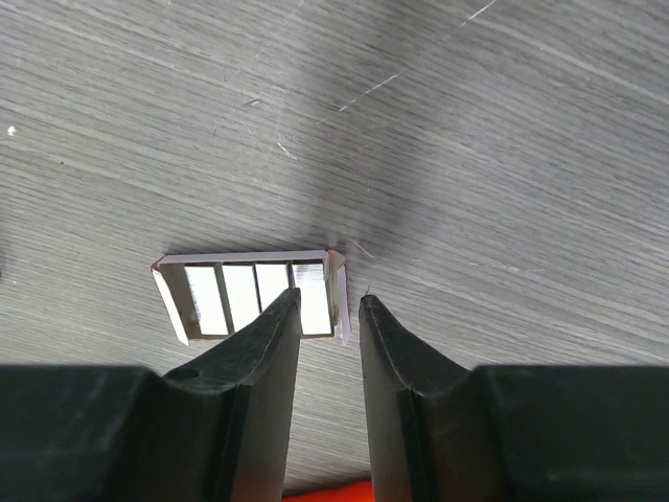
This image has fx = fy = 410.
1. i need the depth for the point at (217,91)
Looks like 13.0 centimeters.
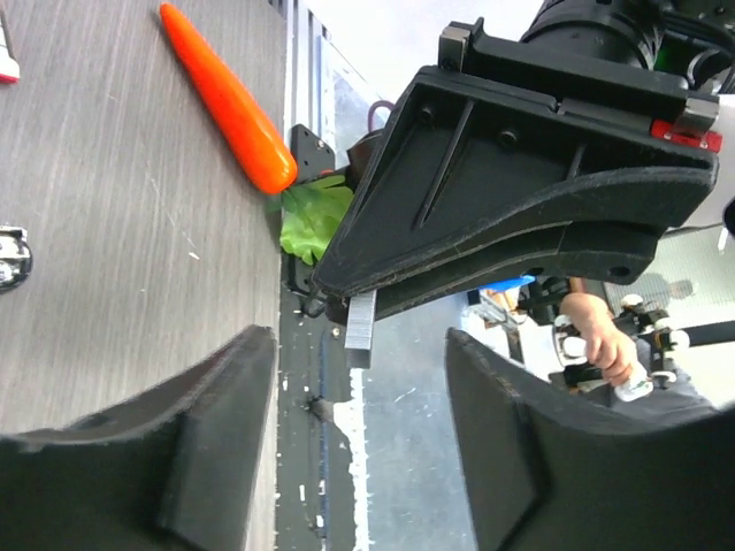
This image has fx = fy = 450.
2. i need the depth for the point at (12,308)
Looks like 24.0 centimeters.
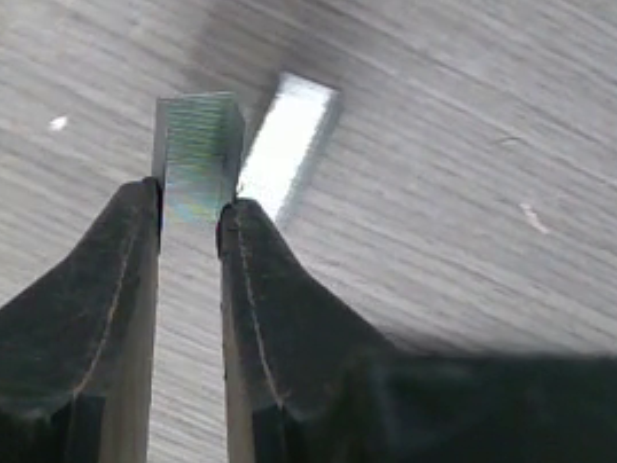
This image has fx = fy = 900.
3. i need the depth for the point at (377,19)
Looks like 16.1 centimeters.
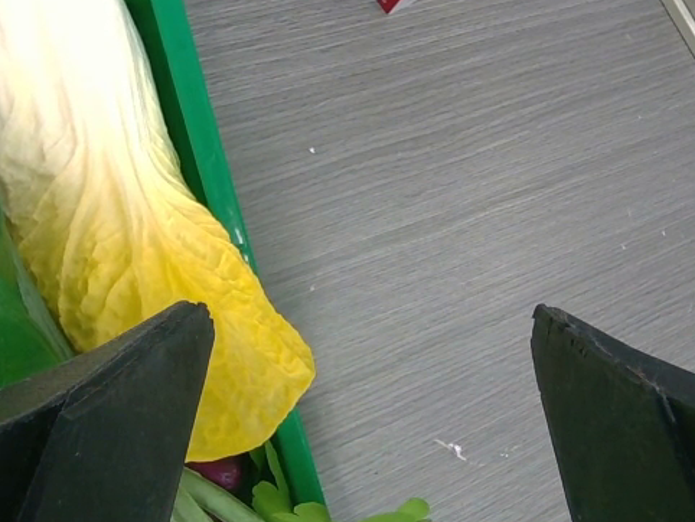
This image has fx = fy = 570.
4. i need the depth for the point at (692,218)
Looks like 36.9 centimeters.
